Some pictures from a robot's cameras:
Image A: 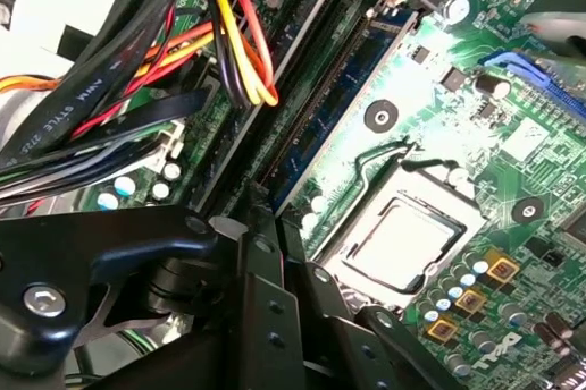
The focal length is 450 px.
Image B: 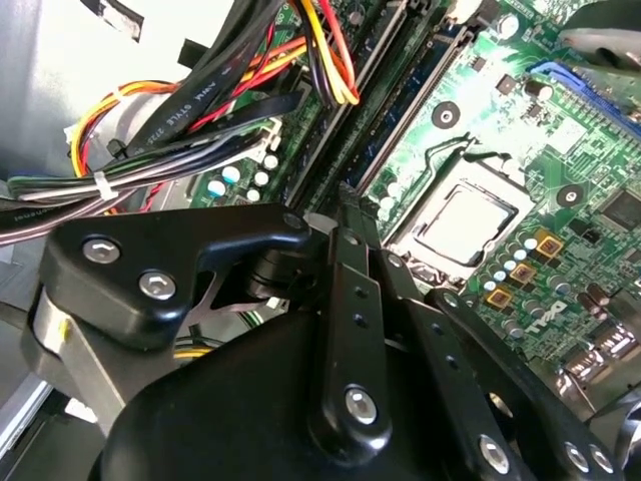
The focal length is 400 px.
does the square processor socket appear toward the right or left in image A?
Right.

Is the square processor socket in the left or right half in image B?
Right.

